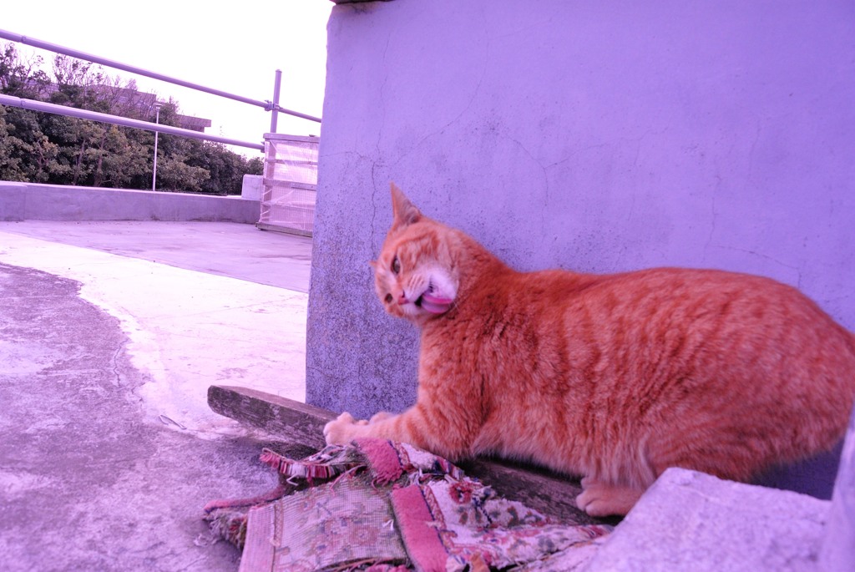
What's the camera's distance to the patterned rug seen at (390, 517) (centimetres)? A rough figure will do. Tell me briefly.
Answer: The distance between the lens and the patterned rug seen at (390, 517) is 67 cm.
